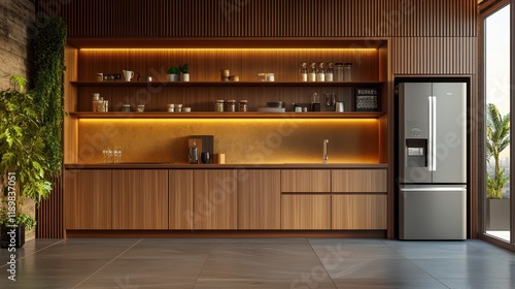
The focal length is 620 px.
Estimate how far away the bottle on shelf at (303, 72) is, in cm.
805.5
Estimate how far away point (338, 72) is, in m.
8.12
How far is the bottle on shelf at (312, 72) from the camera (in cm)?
803.9
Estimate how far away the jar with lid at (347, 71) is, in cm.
812.5
